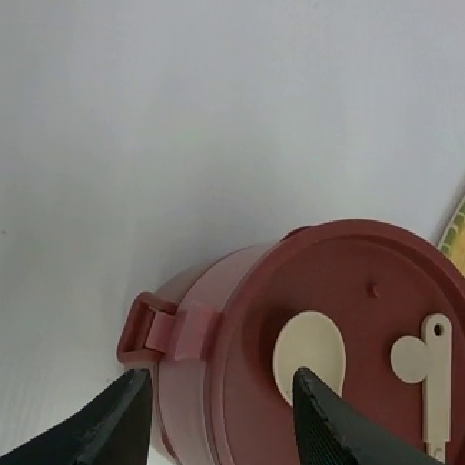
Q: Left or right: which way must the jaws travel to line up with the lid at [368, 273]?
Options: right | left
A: right
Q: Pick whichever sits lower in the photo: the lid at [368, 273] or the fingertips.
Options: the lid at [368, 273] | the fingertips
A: the fingertips
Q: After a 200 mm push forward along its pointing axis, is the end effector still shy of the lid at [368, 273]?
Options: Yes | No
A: No
